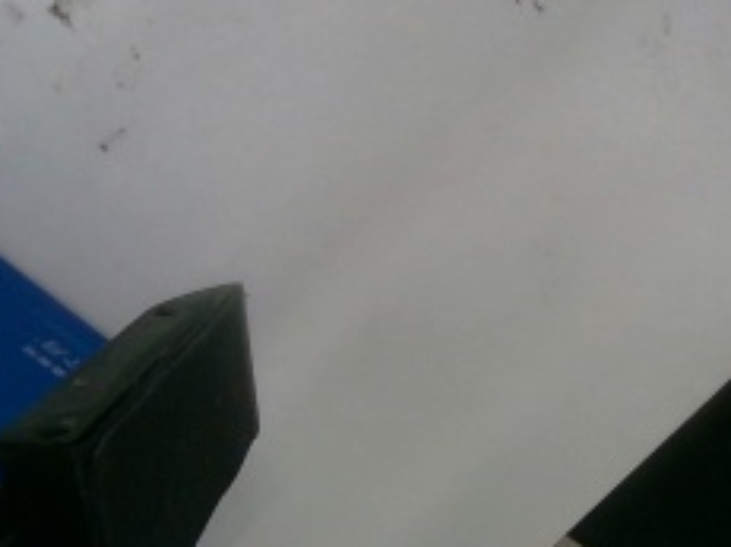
### From this vantage point, how far off is the spot at pixel (x=83, y=80)?
approximately 238 mm

### what depth is the spot at pixel (x=552, y=491) at
approximately 264 mm

### Say the depth of the spot at pixel (x=112, y=1).
approximately 233 mm

### How far is the spot at pixel (x=83, y=80) located from the spot at pixel (x=552, y=491)?
approximately 223 mm

